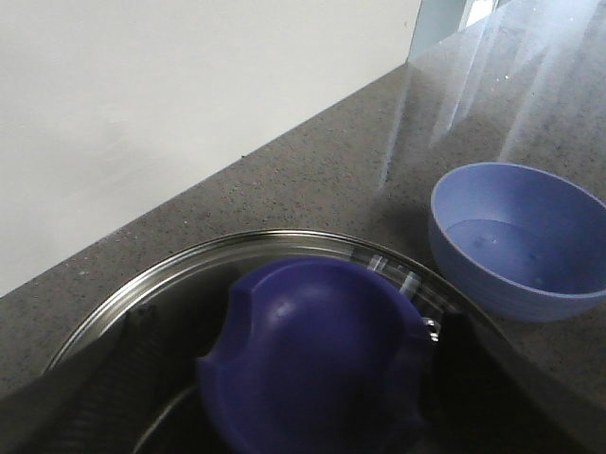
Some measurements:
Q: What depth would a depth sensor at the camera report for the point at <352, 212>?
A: 0.449 m.
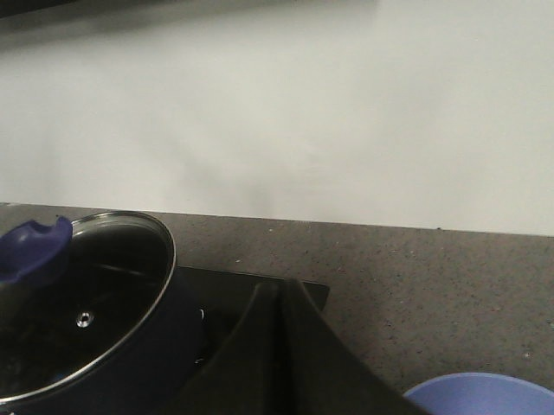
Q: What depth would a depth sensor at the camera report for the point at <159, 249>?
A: 0.342 m.
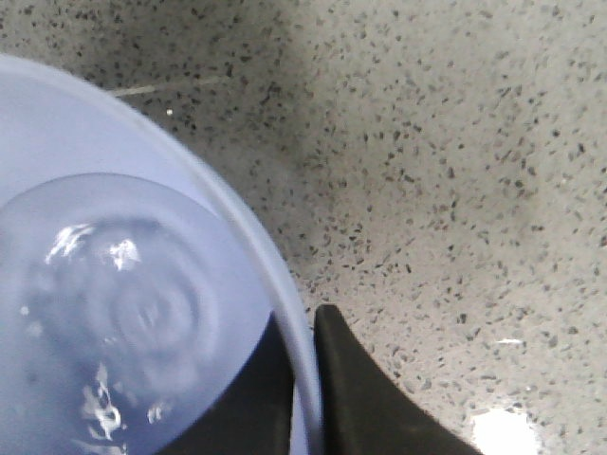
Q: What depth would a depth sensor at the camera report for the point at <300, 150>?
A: 0.153 m.
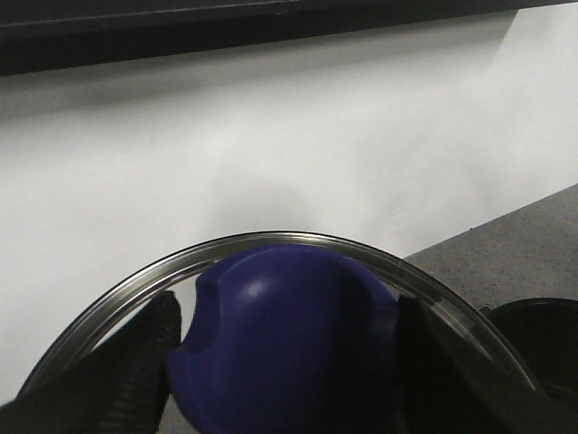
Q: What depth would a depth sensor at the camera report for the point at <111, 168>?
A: 0.296 m.
